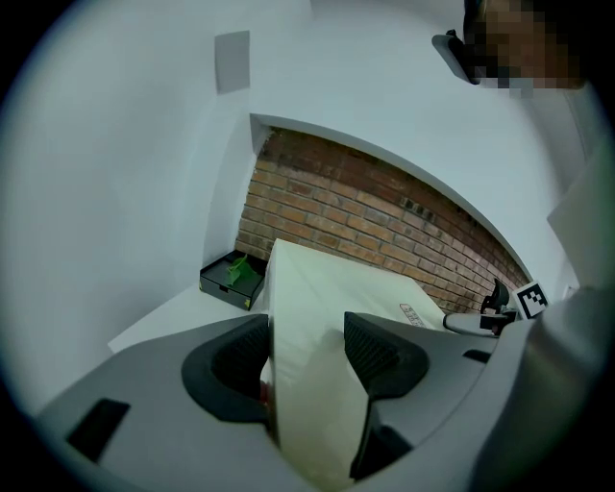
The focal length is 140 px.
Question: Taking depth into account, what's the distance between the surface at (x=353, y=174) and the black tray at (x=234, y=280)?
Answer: 64.3 centimetres.

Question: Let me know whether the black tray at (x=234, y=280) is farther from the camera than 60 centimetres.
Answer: No.

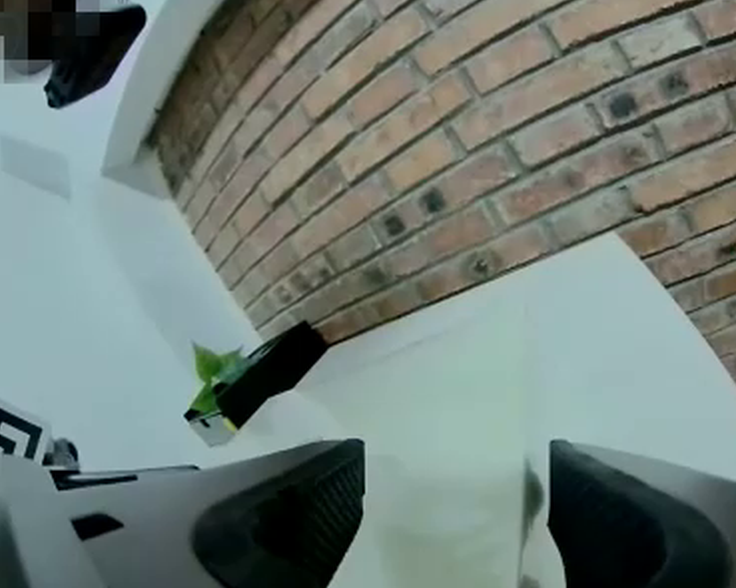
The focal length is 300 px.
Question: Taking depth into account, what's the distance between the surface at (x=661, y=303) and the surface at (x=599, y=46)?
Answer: 33.7 centimetres.

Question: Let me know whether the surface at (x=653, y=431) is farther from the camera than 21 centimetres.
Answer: No.

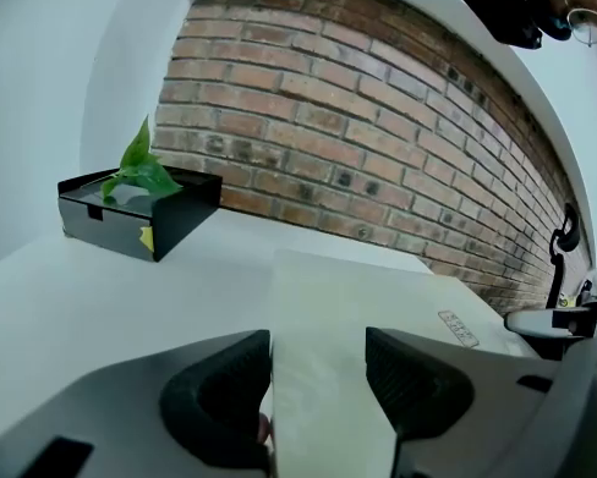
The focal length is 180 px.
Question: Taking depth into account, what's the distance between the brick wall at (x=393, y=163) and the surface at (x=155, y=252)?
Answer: 53.8 centimetres.

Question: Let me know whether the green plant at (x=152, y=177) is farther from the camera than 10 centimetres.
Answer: Yes.

